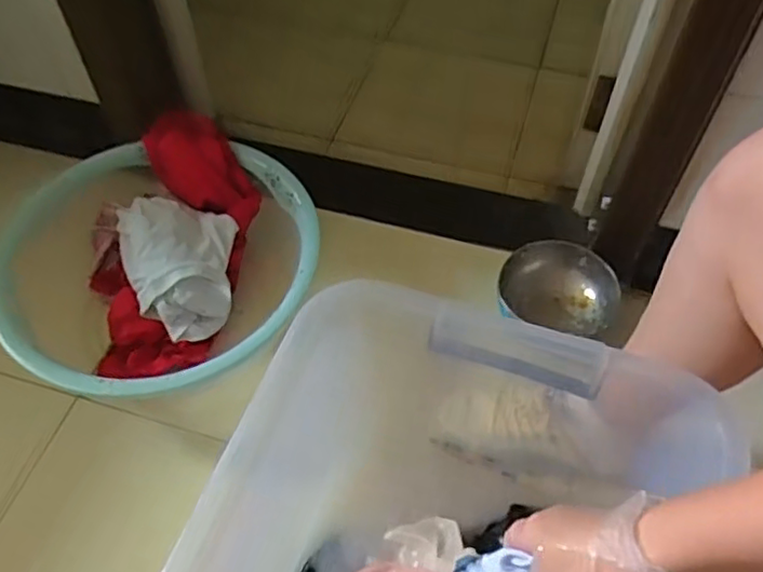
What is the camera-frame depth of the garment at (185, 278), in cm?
84.7
